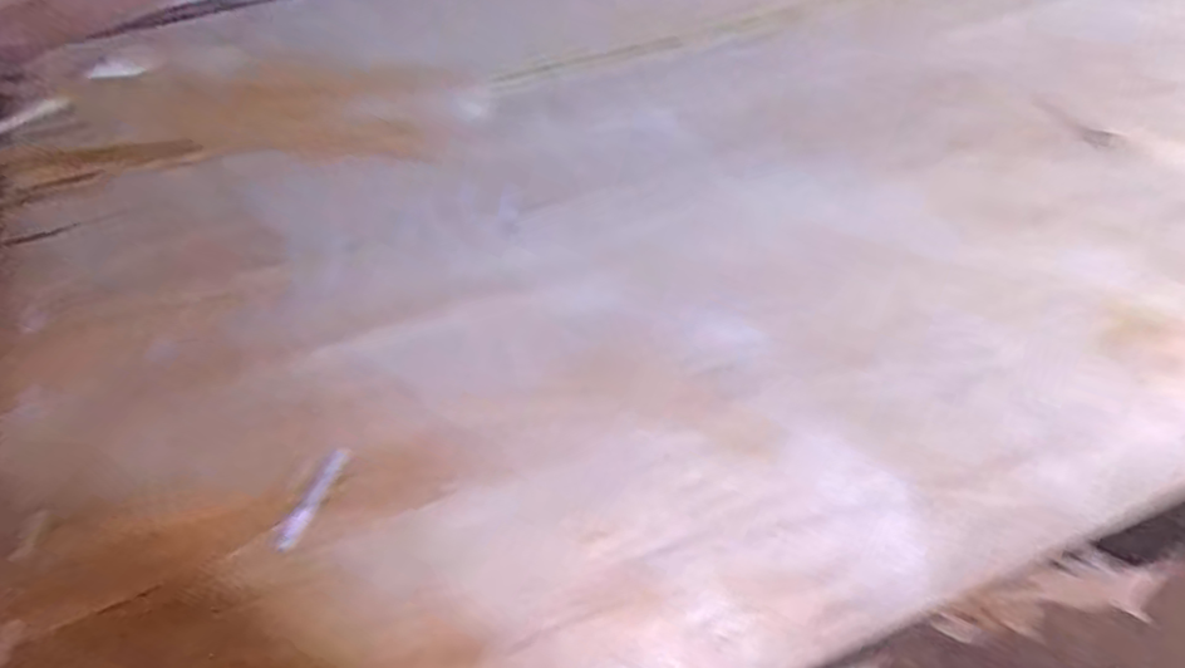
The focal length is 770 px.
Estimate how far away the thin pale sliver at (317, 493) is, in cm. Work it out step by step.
Opposite edges: (345, 447), (278, 550)
Physical span ≈ 11.2 cm
Span in pixels = √((345 - 278)² + (550 - 447)²) = 123 px
Depth = focal length · physical span / span in pixels = 770 · 11.2 / 123 = 70.1 cm
